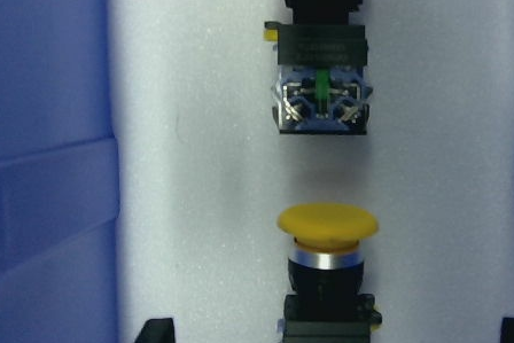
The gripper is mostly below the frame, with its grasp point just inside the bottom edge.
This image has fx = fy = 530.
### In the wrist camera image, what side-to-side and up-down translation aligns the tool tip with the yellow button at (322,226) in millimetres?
5 to the left, 21 up

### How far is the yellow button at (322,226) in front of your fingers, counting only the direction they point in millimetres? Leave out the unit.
36

